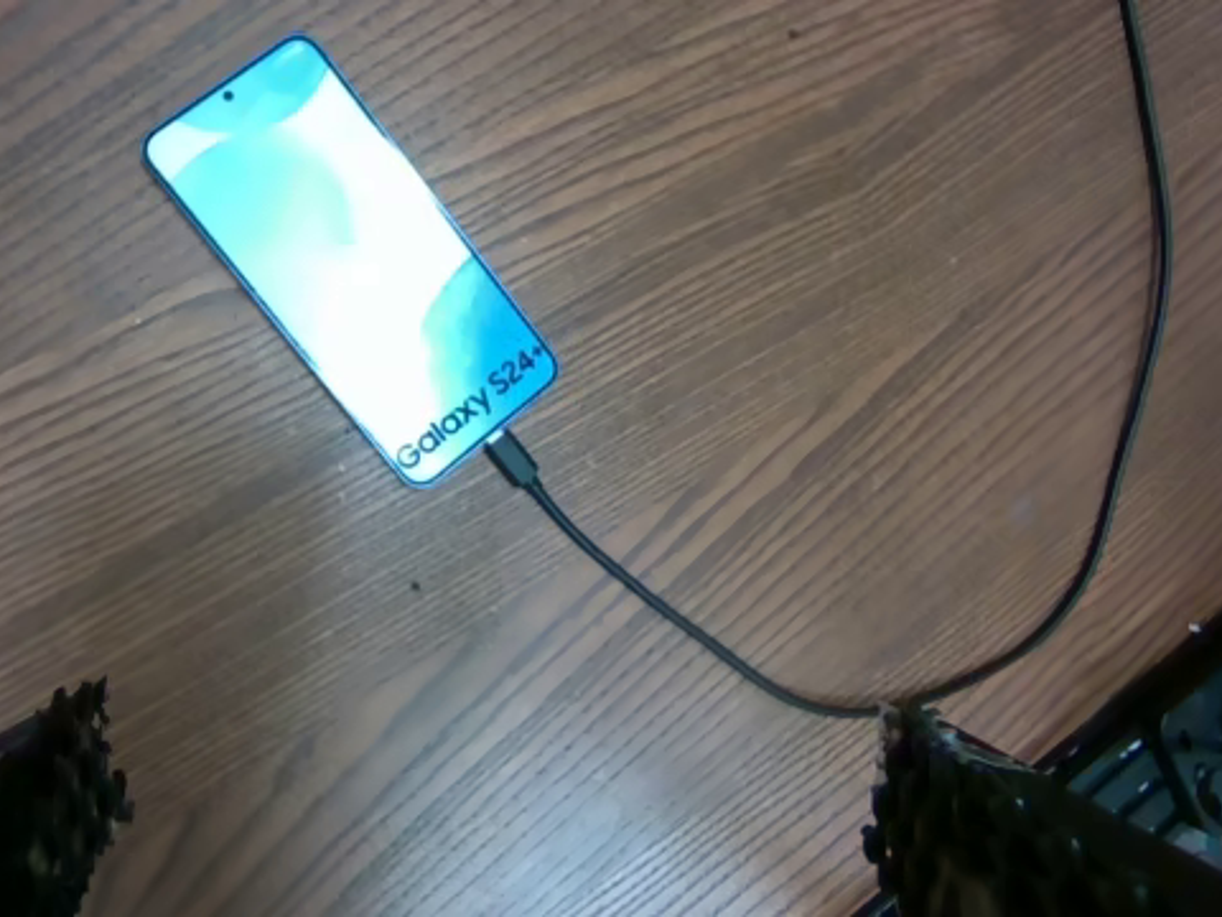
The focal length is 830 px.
I'd like to know the width of the phone. Answer in a sentence.
Edge to edge, the phone spans 3.0 inches.
How long is it, the phone? Answer in a sentence.
Based on the photo, the length of the phone is estimated at 6.2 inches.
what depth is the phone at
Answer in a sentence.
Measured from the camera, the phone is 11.7 inches away.
